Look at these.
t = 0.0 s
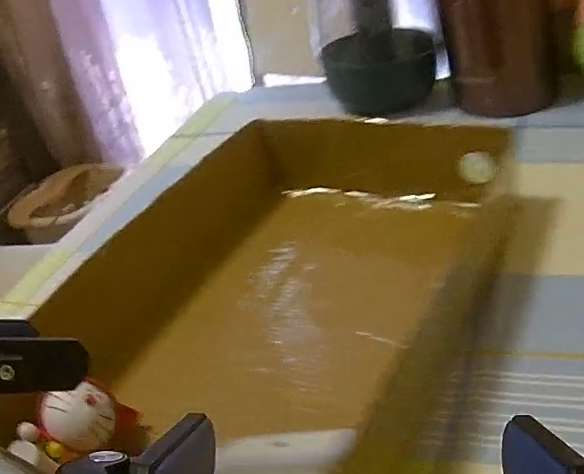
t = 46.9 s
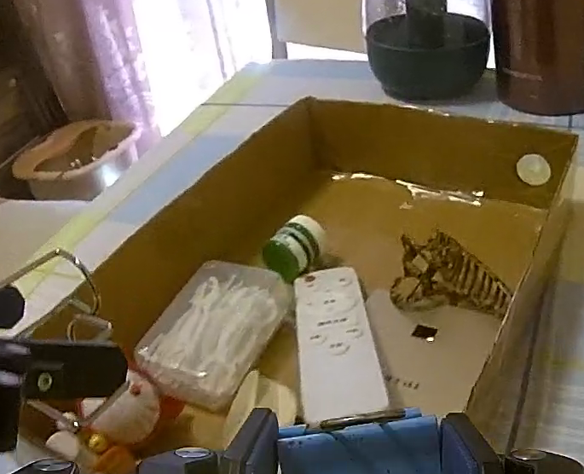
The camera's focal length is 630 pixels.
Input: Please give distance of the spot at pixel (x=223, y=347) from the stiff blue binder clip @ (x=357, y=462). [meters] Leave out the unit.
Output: 0.220
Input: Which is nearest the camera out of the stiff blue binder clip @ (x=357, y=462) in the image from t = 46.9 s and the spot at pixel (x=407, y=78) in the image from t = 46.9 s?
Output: stiff blue binder clip @ (x=357, y=462) in the image from t = 46.9 s
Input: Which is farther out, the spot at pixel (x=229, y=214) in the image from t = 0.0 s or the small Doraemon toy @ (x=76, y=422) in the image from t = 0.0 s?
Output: spot at pixel (x=229, y=214) in the image from t = 0.0 s
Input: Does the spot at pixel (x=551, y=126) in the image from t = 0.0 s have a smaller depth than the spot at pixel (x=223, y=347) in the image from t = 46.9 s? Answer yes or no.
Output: no
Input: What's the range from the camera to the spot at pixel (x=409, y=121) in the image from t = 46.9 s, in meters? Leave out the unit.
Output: 0.459
